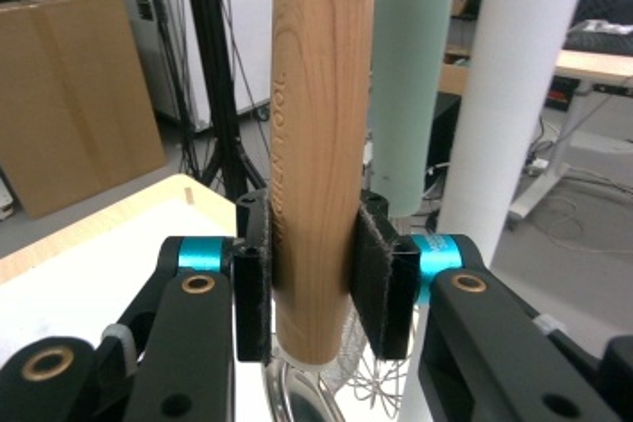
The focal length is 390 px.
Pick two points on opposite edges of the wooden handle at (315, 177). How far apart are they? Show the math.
Physical size ≈ 2.0 cm
Edges: (272, 177), (360, 179)
Size in the image = √((360 - 272)² + (179 - 177)²) = 88 px
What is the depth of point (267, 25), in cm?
234.1
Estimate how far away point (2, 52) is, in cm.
153.1
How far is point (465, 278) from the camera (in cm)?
7.1
